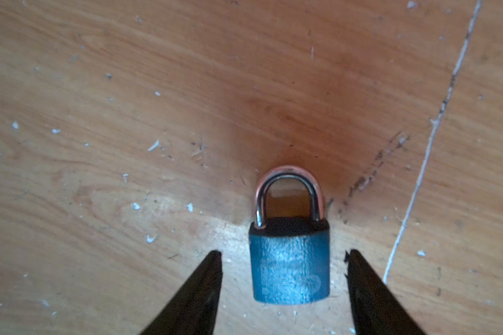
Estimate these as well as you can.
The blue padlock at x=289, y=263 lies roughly 0.6 cm from the fingertips.
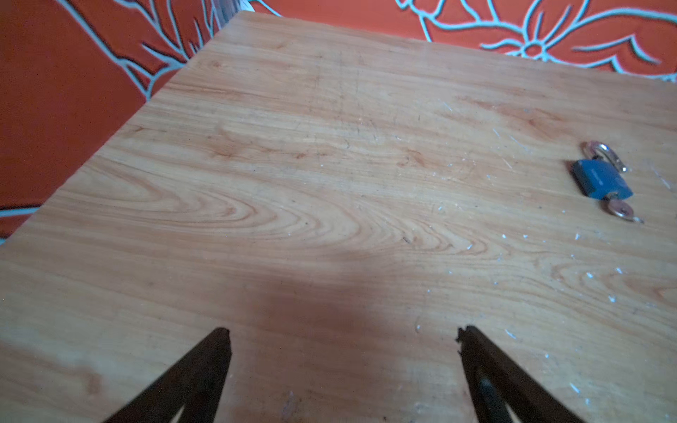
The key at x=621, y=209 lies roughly 28.0 cm from the fingertips.
